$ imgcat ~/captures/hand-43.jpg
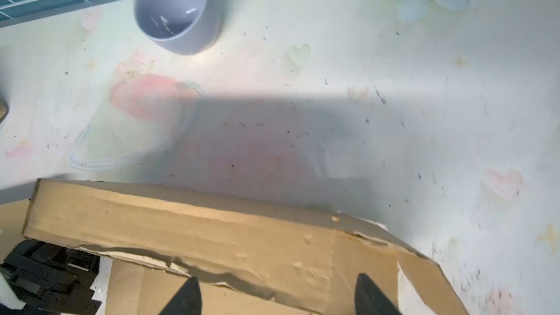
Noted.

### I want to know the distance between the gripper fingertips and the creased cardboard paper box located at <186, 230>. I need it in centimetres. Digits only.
10.6

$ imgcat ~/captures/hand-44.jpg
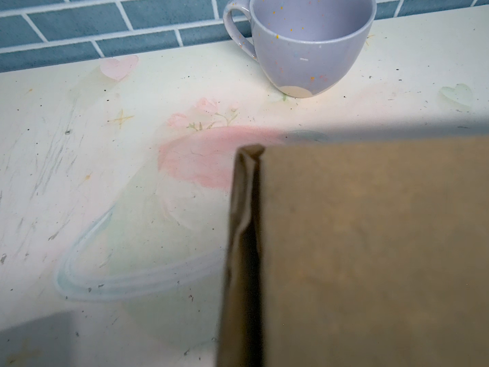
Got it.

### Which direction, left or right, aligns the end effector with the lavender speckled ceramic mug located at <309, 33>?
right

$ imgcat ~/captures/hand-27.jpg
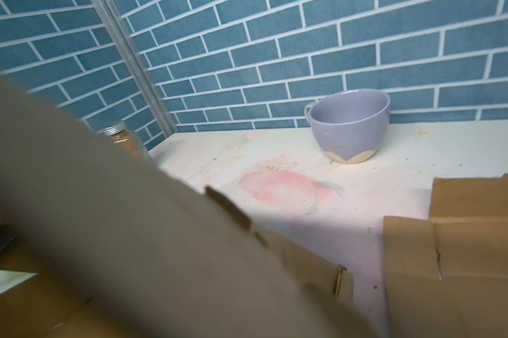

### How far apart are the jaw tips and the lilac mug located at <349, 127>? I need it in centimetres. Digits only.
25.4

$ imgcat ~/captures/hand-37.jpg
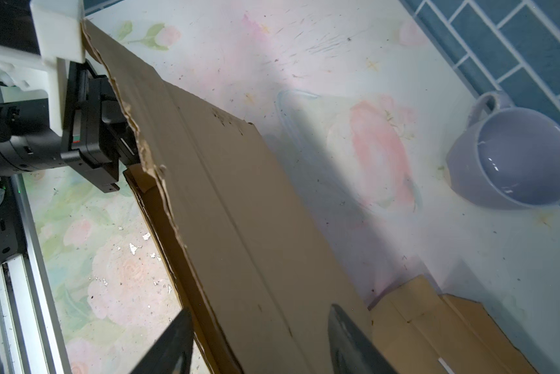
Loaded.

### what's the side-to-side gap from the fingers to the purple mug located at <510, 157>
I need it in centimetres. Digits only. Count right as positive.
+36.2

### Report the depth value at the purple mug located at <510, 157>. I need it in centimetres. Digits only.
31.1

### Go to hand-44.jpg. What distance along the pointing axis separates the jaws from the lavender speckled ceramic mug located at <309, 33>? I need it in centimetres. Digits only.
26.6

